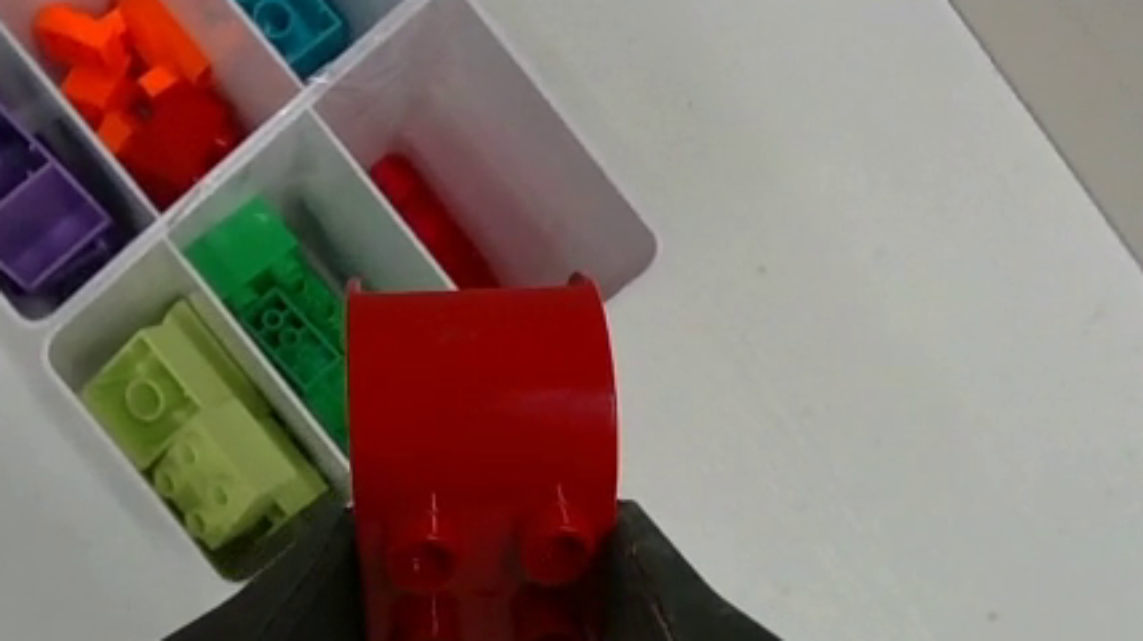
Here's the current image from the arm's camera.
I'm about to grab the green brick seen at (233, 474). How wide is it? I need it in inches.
I'd estimate 1.5 inches.

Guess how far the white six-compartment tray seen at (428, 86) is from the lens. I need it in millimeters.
About 326 millimeters from the camera.

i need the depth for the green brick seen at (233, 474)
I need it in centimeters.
The green brick seen at (233, 474) sits about 31.1 centimeters away.

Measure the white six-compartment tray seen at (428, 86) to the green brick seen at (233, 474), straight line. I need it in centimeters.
Best guess: 13.2 centimeters.

